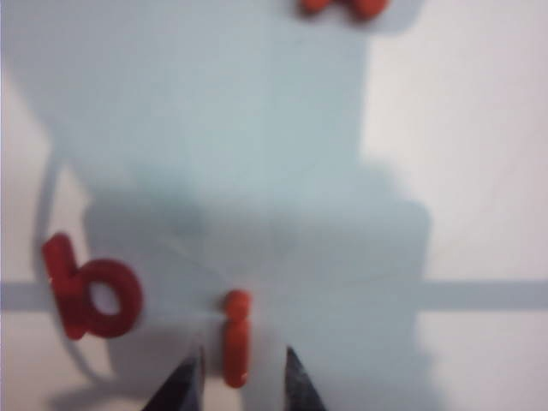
how far forward along the approach axis is the red looped letter seen at <90, 295> relative to the finger tips
Answer: About 2.2 centimetres
Is 5 centimetres more than the distance from the fingertips to the thin orange bar seen at <237, 338>? Return a boolean.
Answer: True
How far to the side of the end effector does the red looped letter seen at <90, 295> lie?
Answer: 4.7 centimetres left
